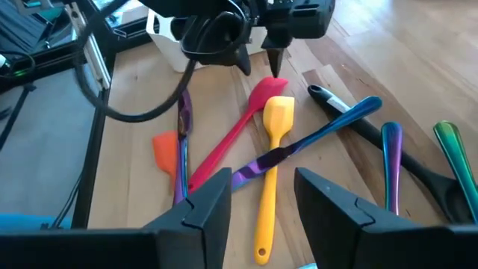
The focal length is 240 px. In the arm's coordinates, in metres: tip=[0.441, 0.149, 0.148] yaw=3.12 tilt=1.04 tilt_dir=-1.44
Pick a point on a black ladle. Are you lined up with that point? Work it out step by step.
Black ladle: at (444, 187)
Spot straight below the gripper: (296, 249)
Gap right in the picture ≈ 0.138 m
Gap up in the picture ≈ 0.042 m
Picture right, in the arm's axes = (cos(yaw), sin(yaw)) = (cos(3.12), sin(3.12)) = (-1.000, 0.022)
Picture up, in the arm's axes = (-sin(yaw), cos(yaw)) = (-0.022, -1.000)
Move = gap right · picture right + gap up · picture up = 0.138 · (-1.000, 0.022) + 0.042 · (-0.022, -1.000) = (-0.139, -0.039) m
Target = tip + move = (0.441, 0.149) + (-0.139, -0.039) = (0.302, 0.110) m
Length of the move = √((-0.139)² + (-0.039)²) = 0.144 m
Lined up (within 0.02 m)? 0.144 ≥ 0.02, so no
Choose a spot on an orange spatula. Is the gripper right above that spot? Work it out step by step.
Orange spatula: at (165, 140)
Spot straight below the gripper: (296, 249)
Gap right in the picture ≈ -0.156 m
Gap up in the picture ≈ 0.142 m
Picture right, in the arm's axes = (cos(yaw), sin(yaw)) = (cos(3.12), sin(3.12)) = (-1.000, 0.022)
Picture up, in the arm's axes = (-sin(yaw), cos(yaw)) = (-0.022, -1.000)
Move = gap right · picture right + gap up · picture up = -0.156 · (-1.000, 0.022) + 0.142 · (-0.022, -1.000) = (0.153, -0.145) m
Target = tip + move = (0.441, 0.149) + (0.153, -0.145) = (0.594, 0.004) m
Length of the move = √(0.153² + (-0.145)²) = 0.211 m
Lined up (within 0.02 m)? 0.211 ≥ 0.02, so no
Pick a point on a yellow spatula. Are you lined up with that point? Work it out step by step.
Yellow spatula: at (278, 116)
Spot straight below the gripper: (296, 249)
Gap right in the picture ≈ -0.002 m
Gap up in the picture ≈ 0.156 m
Picture right, in the arm's axes = (cos(yaw), sin(yaw)) = (cos(3.12), sin(3.12)) = (-1.000, 0.022)
Picture up, in the arm's axes = (-sin(yaw), cos(yaw)) = (-0.022, -1.000)
Move = gap right · picture right + gap up · picture up = -0.002 · (-1.000, 0.022) + 0.156 · (-0.022, -1.000) = (-0.001, -0.156) m
Target = tip + move = (0.441, 0.149) + (-0.001, -0.156) = (0.440, -0.007) m
Length of the move = √((-0.001)² + (-0.156)²) = 0.156 m
Lined up (within 0.02 m)? 0.156 ≥ 0.02, so no
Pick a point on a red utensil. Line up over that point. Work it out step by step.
Red utensil: at (269, 88)
Spot straight below the gripper: (296, 249)
Gap right in the picture ≈ -0.009 m
Gap up in the picture ≈ 0.209 m
Picture right, in the arm's axes = (cos(yaw), sin(yaw)) = (cos(3.12), sin(3.12)) = (-1.000, 0.022)
Picture up, in the arm's axes = (-sin(yaw), cos(yaw)) = (-0.022, -1.000)
Move = gap right · picture right + gap up · picture up = -0.009 · (-1.000, 0.022) + 0.209 · (-0.022, -1.000) = (0.004, -0.209) m
Target = tip + move = (0.441, 0.149) + (0.004, -0.209) = (0.445, -0.060) m
Length of the move = √(0.004² + (-0.209)²) = 0.209 m
Lined up already (within 0.02 m)? 0.209 ≥ 0.02, so no
